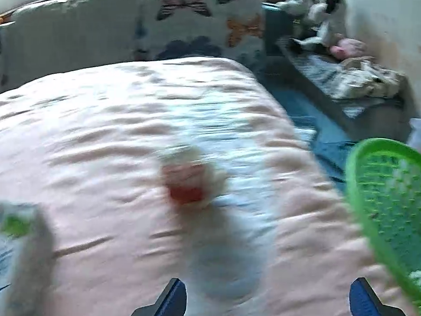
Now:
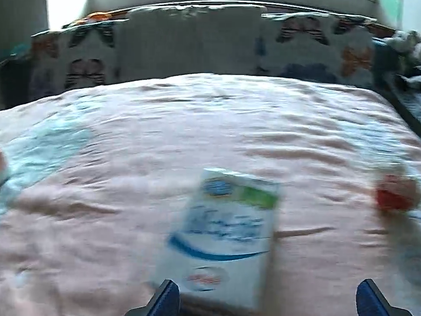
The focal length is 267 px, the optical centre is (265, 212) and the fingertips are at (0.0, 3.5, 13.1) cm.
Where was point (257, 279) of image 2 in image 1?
[3, 312]
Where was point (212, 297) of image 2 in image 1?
out of view
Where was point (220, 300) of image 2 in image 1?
out of view
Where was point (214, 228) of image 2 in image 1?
out of view
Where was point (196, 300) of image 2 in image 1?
out of view
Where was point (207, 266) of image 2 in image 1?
out of view
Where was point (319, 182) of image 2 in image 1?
[113, 182]
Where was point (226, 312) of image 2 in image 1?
out of view
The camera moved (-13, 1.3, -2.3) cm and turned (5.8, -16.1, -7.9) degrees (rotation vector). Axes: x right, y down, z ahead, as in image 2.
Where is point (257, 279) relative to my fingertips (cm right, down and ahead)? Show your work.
Match in image 1: (3, 312)
Lens distortion: too large to triangulate
Depth ≈ 14.7 cm
Right of the camera = (x - centre x) * depth / focal length = (257 - 265) * 14.7 / 267 = -0.4 cm
Down from the camera = (y - centre y) * depth / focal length = (279 - 212) * 14.7 / 267 = 3.7 cm
From the fingertips = (right, down, depth) - fingertips = (-0.4, 3.7, 14.7) - (0.0, 3.5, 13.1) = (-0.4, 0.2, 1.6) cm
Between the fingers? no
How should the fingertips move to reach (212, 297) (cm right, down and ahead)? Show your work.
Match in image 1: out of view, so can't triangulate
Depth ≈ 13.7 cm
Right of the camera ≈ -2.8 cm
Down from the camera ≈ 4.6 cm
From the fingertips = (right, down, depth) - fingertips = (-2.8, 4.6, 13.7) - (0.0, 3.5, 13.1) = (-2.8, 1.1, 0.6) cm
Between the fingers? maybe
